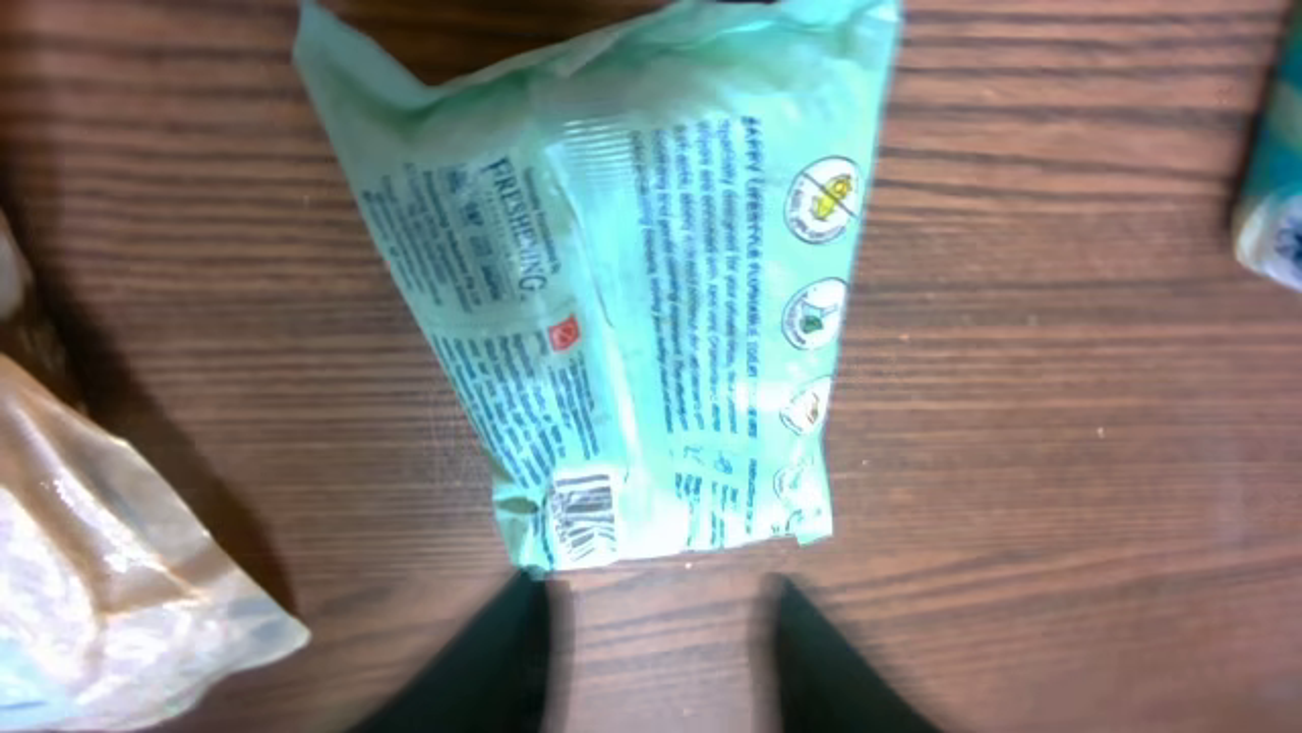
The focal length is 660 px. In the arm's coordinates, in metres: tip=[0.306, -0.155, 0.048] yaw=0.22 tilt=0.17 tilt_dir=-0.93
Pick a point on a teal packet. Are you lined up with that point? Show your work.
Teal packet: pixel (613, 190)
Where the gripper would land: (635, 430)
Offset right in the picture ≈ -0.003 m
Offset up in the picture ≈ 0.050 m
Picture right, in the arm's axes = (cos(yaw), sin(yaw)) = (cos(0.22), sin(0.22)) = (0.976, 0.218)
Picture up, in the arm's axes = (-sin(yaw), cos(yaw)) = (-0.218, 0.976)
Move = offset right × picture right + offset up × picture up = -0.003 × (0.976, 0.218) + 0.050 × (-0.218, 0.976) = (-0.014, 0.048) m
New position = tip + move = (0.306, -0.155) + (-0.014, 0.048) = (0.292, -0.107) m
Distance to move = √((-0.014)² + 0.048²) = 0.050 m
Lined up (within 0.02 m)? 0.050 ≥ 0.02, so no
